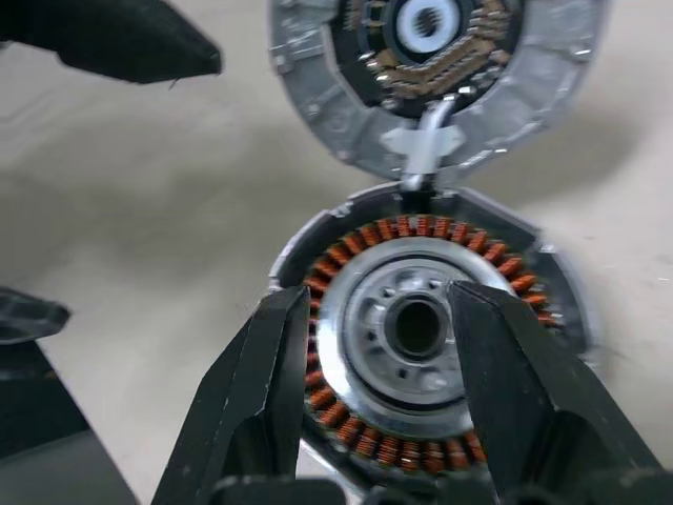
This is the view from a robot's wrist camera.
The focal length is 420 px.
**Question:** Is pixel (634, 147) more in the foreground than pixel (381, 27)? (yes/no)
**Answer:** no

**Question:** What's the distance from my viewpoint to pixel (640, 161) (centimetres)?
**Answer:** about 16.7 cm

**Question:** Checking: how far is pixel (509, 369) from my camera right now (centimetres)?
**Answer:** about 7.4 cm

**Question:** From where this photo was taken, how far away is pixel (355, 94) (centimetres)?
**Answer:** about 13.8 cm

**Question:** Give the depth of pixel (421, 278) relative to the camera. Use centimetres.
**Answer:** about 13.9 cm

**Question:** Q: distance between pixel (640, 161) and pixel (381, 27) (centimetres)?
**Answer:** about 12.1 cm

**Question:** Estimate the distance that separates pixel (421, 278) and pixel (355, 94). Use centimetres.
**Answer:** about 6.6 cm

